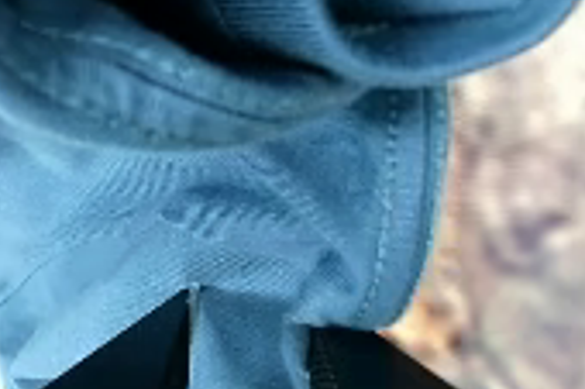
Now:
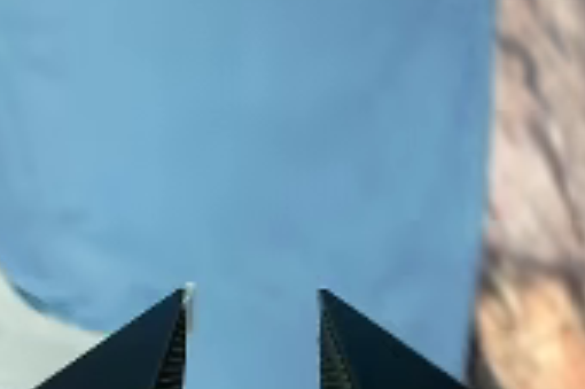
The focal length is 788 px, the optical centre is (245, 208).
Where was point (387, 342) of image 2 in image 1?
on the gripper
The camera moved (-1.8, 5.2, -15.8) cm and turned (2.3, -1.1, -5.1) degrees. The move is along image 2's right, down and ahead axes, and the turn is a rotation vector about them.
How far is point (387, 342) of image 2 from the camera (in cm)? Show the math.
Same point in image 1: it moves with the camera, so can't triangulate
Estimated depth ≈ 14.0 cm
